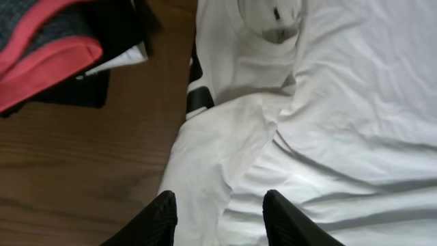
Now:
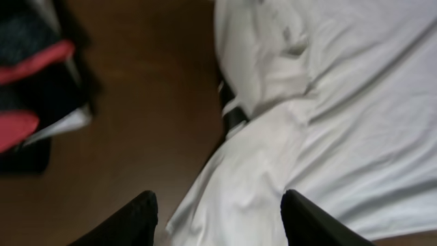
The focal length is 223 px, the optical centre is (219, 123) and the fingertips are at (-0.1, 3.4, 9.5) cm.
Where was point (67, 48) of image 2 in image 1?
out of view
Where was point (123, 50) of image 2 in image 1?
out of view
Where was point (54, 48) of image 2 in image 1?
out of view
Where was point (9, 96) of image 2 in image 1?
[79, 20]
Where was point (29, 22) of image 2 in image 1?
out of view
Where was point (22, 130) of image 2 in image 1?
[88, 59]
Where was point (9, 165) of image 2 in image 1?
[73, 95]
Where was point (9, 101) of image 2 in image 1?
[79, 26]
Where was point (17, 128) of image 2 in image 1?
[83, 56]
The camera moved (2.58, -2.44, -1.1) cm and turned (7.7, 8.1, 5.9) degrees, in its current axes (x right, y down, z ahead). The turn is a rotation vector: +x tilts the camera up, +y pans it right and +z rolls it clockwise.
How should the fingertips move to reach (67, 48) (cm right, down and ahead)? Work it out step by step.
Match in image 1: out of view, so can't triangulate
Depth: about 22.5 cm
Right of the camera: about -15.6 cm
Down from the camera: about -7.6 cm
From the fingertips = (right, down, depth) - fingertips = (-15.6, -7.6, 22.5) - (-0.1, 3.4, 9.5) = (-15.5, -11.0, 13.0) cm
Is that point where the fingertips would close? no
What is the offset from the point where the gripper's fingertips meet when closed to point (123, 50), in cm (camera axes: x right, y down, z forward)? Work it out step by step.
Match in image 1: out of view, so can't triangulate
Depth: about 27.9 cm
Right of the camera: about -12.2 cm
Down from the camera: about -9.2 cm
From the fingertips = (right, down, depth) - fingertips = (-12.2, -9.2, 27.9) - (-0.1, 3.4, 9.5) = (-12.1, -12.6, 18.4) cm
Is that point where the fingertips would close? no
